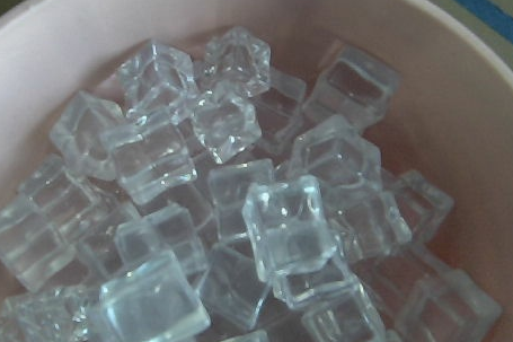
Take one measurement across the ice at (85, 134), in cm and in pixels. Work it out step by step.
Real size ~ 2.8 cm
Endpoints: (78, 173), (93, 96)
Size in pixels = sqrt((93 - 78)**2 + (173 - 96)**2) = 78 px
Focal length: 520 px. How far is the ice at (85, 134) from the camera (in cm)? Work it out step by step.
Depth = focal length * real size / size in pixels = 520 * 2.8 / 78 = 18.7 cm
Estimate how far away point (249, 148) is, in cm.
18.2
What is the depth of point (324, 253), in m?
0.148
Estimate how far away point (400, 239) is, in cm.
17.4
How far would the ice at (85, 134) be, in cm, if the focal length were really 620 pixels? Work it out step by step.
Depth = focal length * real size / size in pixels = 620 * 2.8 / 78 = 22.3 cm
